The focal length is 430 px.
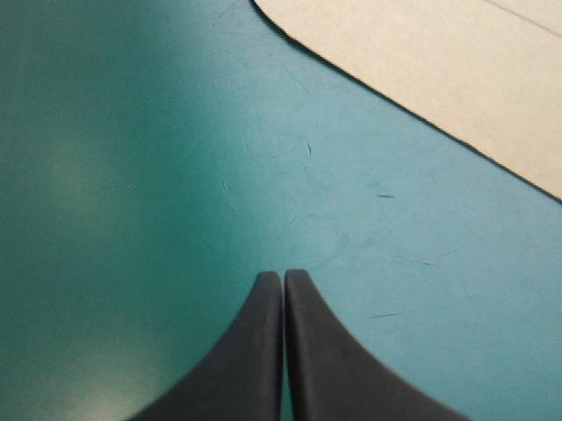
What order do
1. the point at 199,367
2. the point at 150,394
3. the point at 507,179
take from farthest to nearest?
1. the point at 507,179
2. the point at 150,394
3. the point at 199,367

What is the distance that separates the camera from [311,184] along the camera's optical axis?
0.242 m

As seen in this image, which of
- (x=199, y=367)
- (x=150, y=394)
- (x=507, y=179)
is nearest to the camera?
(x=199, y=367)

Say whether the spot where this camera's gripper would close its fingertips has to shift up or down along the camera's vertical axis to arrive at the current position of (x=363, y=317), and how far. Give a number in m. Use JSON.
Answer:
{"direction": "down", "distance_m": 0.032}

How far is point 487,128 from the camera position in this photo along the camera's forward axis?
0.250 meters

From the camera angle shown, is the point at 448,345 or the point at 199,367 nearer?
the point at 199,367

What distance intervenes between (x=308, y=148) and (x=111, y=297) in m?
0.133

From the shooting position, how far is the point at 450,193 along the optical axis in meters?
0.238

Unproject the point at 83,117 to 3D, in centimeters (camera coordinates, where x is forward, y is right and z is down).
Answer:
(26.3, -11.7, -4.3)

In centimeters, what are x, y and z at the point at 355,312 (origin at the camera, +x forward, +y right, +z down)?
(21.6, 3.9, 6.2)

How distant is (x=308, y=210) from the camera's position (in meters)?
0.237

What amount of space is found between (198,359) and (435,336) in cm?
11.4

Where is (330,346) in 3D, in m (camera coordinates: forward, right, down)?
(0.079, 0.010, 0.029)

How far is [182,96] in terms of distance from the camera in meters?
0.266

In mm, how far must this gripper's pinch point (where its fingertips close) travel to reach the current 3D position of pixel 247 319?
32

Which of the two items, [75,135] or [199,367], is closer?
[199,367]

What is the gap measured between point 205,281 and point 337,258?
0.229ft

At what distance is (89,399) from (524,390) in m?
0.202

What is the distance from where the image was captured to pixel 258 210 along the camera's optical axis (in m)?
0.237

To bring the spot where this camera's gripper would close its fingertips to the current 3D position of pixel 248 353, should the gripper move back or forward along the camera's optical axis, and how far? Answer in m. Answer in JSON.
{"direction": "back", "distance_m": 0.043}

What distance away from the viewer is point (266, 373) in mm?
71

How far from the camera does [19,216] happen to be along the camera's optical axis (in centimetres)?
24.2

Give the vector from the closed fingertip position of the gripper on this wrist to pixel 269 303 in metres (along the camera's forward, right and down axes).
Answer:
(-0.023, -0.003, -0.006)

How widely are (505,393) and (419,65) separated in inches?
7.23

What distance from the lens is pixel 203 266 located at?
227mm

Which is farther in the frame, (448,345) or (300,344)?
(448,345)

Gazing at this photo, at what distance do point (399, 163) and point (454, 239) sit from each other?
5.0cm
